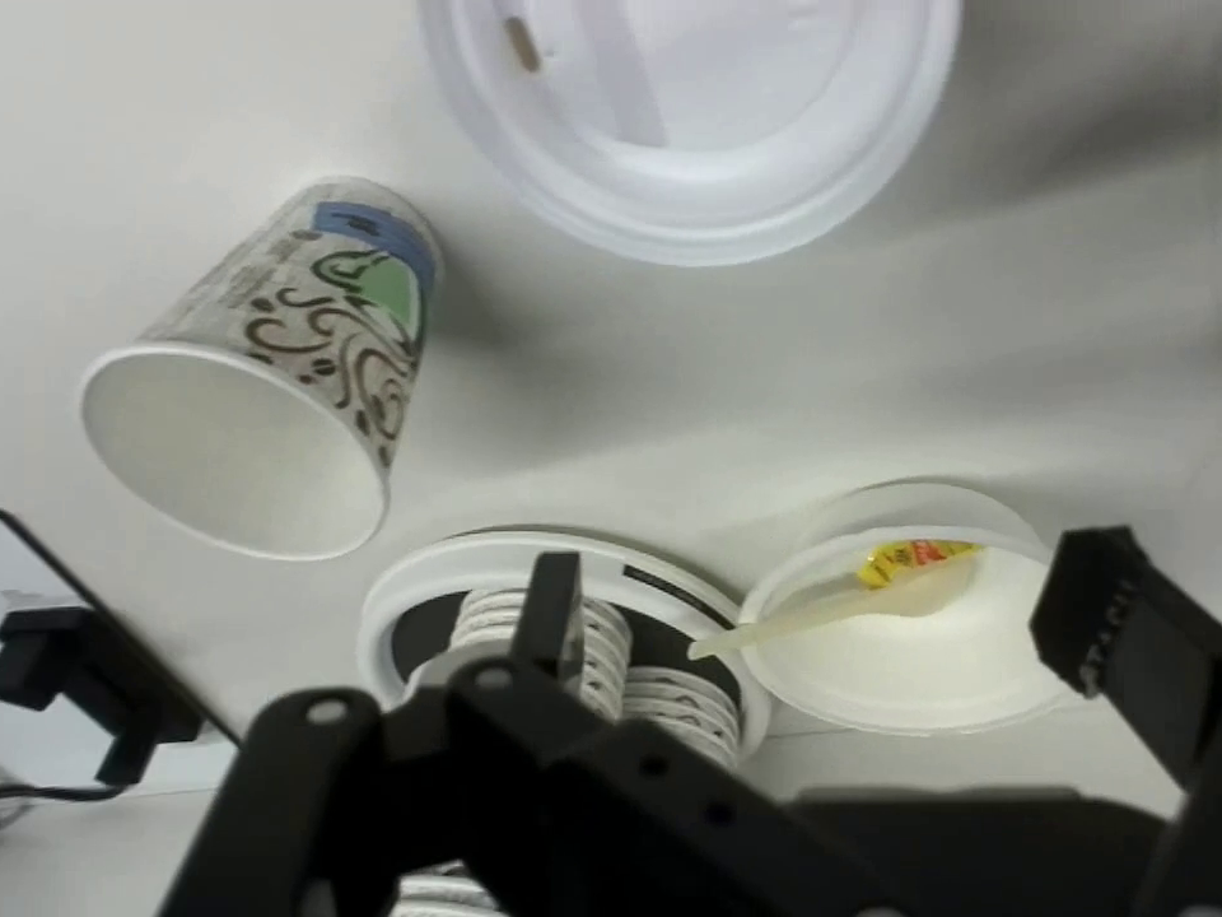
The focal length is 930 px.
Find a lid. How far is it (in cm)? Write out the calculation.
Pixel: (719, 77)
Endpoints: (466, 133), (923, 133)
Size in the image = 923 - 466 = 457 px
Real size ≈ 8.6 cm
Distance from the camera = focal length · real size / size in the image = 930 · 8.6 / 457 = 17.5 cm
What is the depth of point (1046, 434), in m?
0.376
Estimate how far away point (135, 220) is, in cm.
35.5
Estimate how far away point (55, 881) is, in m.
0.788
